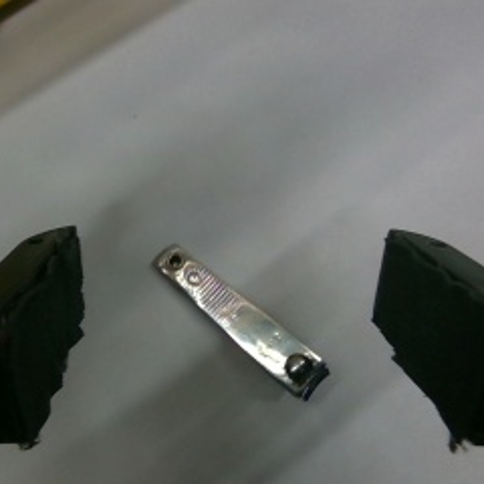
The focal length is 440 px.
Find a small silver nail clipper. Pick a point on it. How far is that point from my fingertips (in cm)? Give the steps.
Where the fingertips would meet: pixel (226, 271), depth ~ 11.4 cm
Small silver nail clipper: pixel (243, 321), depth ~ 12.8 cm
Forward = object depth - fingertip depth = 12.8 - 11.4 = 1.4 cm
Right of the fingertips ~ 0.6 cm
Down from the fingertips ~ 1.6 cm
Total distance = sqrt(forward**2 + right**2 + down**2) = sqrt(1.4**2 + 0.6**2 + 1.6**2) = 2.2 cm
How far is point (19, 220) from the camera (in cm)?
14.4
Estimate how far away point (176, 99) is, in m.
0.154
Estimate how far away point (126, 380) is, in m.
0.128
